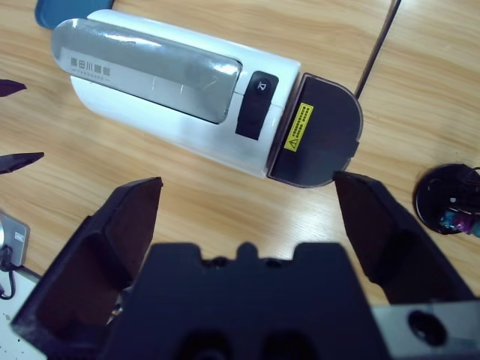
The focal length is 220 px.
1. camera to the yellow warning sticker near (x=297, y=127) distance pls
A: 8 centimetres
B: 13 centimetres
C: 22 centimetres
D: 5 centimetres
C
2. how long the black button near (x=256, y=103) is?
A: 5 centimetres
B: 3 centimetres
A
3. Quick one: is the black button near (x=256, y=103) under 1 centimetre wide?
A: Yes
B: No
B
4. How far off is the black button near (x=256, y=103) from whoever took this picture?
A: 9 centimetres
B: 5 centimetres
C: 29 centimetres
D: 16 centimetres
D
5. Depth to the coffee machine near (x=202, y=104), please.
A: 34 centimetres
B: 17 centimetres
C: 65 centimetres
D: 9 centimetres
B
